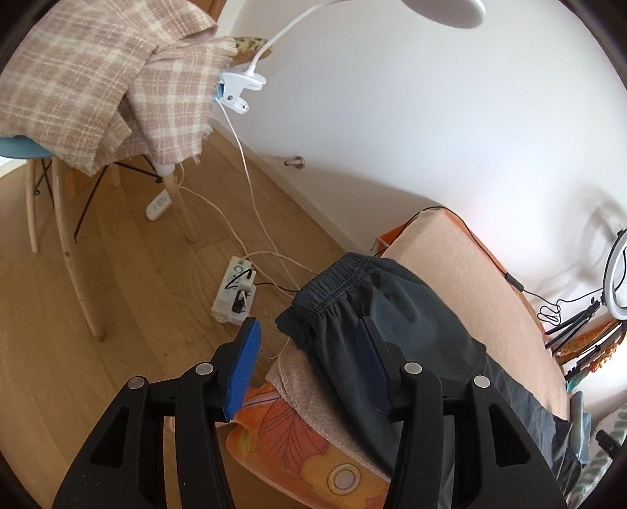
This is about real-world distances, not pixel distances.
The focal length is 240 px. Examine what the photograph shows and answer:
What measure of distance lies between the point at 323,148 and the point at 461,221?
46.1cm

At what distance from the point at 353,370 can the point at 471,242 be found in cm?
44.5

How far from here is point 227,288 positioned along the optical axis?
0.485m

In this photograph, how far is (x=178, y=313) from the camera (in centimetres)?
43.1

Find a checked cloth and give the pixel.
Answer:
[97,82]

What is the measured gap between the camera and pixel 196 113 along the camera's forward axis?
0.700 feet

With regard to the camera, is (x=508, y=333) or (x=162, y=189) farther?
(x=162, y=189)

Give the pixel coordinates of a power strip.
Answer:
(235, 289)

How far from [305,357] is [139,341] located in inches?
15.54

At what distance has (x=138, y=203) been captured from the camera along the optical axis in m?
0.540

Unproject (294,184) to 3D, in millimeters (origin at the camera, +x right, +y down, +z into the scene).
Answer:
(-54, -261, 824)

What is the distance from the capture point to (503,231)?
1.496 ft

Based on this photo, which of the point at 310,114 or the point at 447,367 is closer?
the point at 447,367

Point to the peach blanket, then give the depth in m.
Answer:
(463, 269), 0.334 m

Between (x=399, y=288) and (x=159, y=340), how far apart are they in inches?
17.00

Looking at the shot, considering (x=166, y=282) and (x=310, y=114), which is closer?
(x=166, y=282)

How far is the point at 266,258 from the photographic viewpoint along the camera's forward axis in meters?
0.628

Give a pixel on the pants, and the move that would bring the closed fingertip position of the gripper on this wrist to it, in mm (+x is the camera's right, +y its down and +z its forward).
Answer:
(392, 333), offset (64, 23, 43)

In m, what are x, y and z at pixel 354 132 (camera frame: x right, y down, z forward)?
(0.126, -0.360, 0.616)

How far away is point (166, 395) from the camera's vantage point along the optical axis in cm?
6.1

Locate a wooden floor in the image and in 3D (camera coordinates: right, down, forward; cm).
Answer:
[118,282], at (-41.8, 5.3, 40.0)

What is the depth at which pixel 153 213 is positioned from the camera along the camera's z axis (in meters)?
0.524
